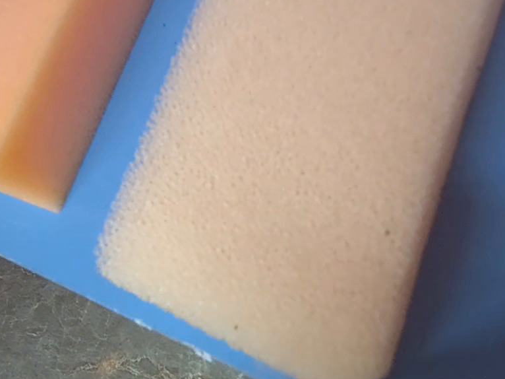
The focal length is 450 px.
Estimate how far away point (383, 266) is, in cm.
8.1
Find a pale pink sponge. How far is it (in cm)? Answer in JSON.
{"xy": [310, 121], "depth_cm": 9.5}
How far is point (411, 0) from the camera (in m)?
0.094
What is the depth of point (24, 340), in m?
0.331
